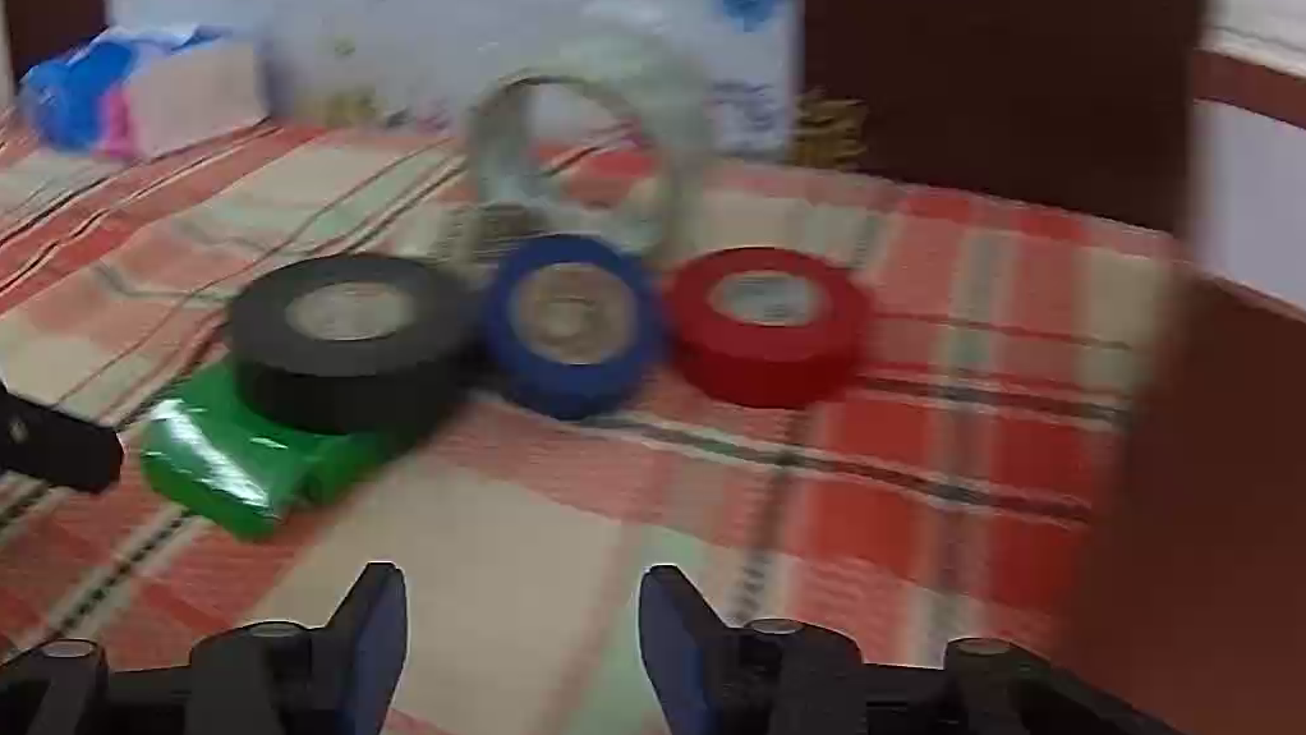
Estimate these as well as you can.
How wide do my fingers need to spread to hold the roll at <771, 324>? about 6 cm
